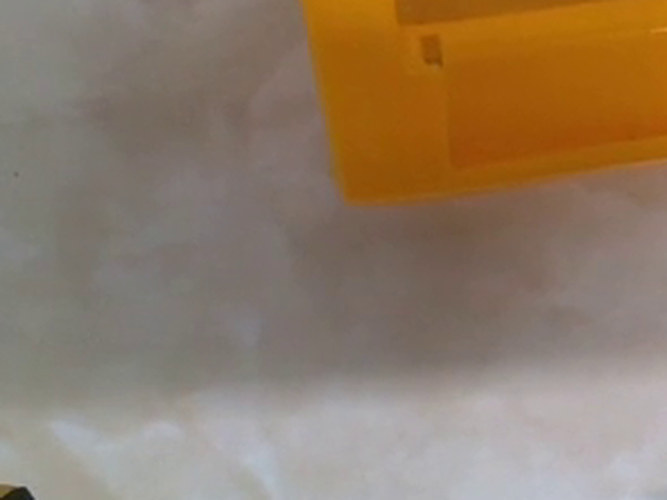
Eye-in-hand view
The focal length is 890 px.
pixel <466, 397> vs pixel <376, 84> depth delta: 1.7 inches
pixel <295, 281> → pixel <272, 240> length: 0.3 inches
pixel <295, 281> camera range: 6.0 inches
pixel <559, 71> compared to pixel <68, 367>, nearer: Pixel <559, 71>
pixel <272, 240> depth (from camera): 6.0 inches
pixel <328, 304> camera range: 6.0 inches
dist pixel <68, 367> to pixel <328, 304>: 1.7 inches
